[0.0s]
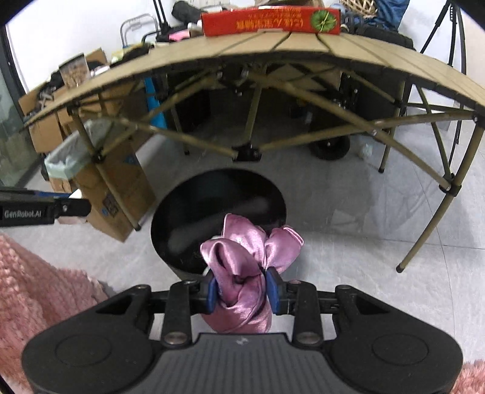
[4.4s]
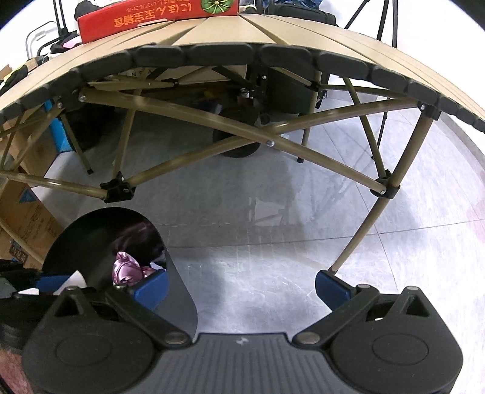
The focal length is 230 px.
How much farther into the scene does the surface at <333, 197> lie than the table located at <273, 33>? 588 millimetres.
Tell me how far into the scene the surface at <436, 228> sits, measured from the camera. 634 millimetres.
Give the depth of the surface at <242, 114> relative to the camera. 655 millimetres.
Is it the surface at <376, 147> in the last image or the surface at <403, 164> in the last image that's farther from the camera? The surface at <376, 147> in the last image.
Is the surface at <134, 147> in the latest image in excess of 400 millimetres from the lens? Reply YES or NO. YES.
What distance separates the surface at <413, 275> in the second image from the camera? 531 millimetres.
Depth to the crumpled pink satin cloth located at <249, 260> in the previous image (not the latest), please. 132 millimetres.
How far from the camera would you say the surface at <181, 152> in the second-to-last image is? 1005 millimetres.
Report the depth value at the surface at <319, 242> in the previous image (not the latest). 610 millimetres.
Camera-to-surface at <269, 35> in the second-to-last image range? 314 millimetres.
